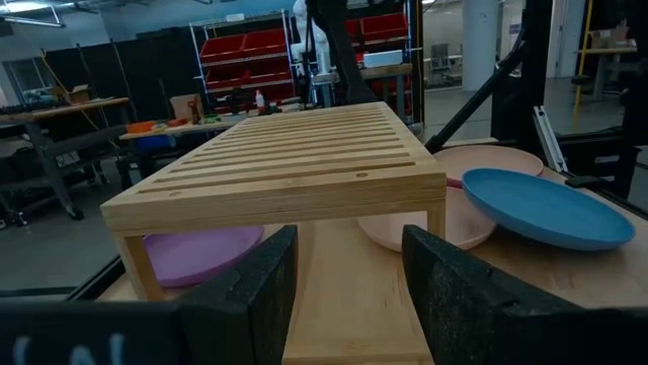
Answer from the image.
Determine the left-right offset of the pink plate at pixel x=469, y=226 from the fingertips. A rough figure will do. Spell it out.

Right: twenty centimetres.

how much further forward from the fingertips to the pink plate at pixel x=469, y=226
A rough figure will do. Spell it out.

Thirty-four centimetres.

